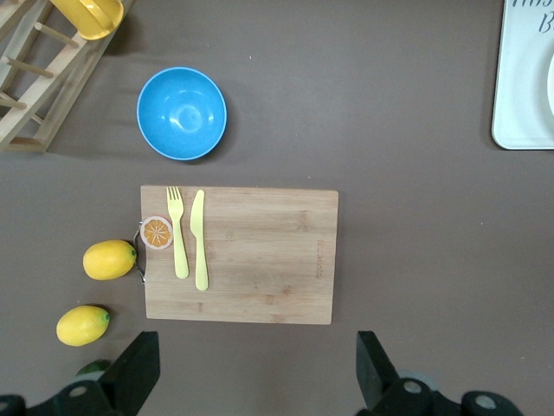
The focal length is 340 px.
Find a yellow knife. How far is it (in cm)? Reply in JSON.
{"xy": [196, 212], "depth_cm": 56.4}
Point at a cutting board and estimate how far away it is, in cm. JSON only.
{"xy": [270, 238], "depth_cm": 57.3}
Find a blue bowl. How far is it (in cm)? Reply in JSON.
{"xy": [182, 110], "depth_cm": 53.6}
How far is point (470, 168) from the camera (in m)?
0.558
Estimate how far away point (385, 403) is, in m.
0.097
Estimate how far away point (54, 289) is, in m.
0.602
